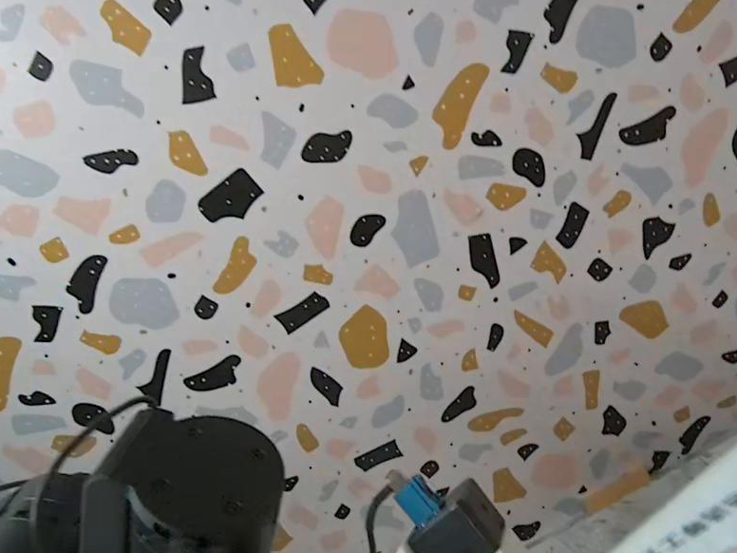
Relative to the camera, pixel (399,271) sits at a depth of 65 cm.
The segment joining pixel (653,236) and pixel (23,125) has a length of 60 cm.
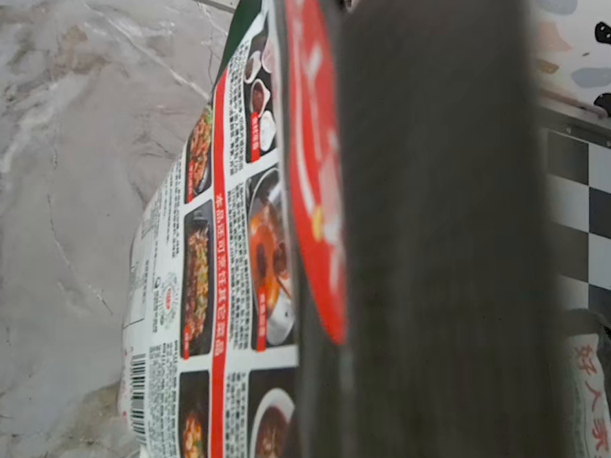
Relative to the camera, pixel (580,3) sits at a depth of 36 cm.
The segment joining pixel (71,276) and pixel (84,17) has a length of 21 cm.
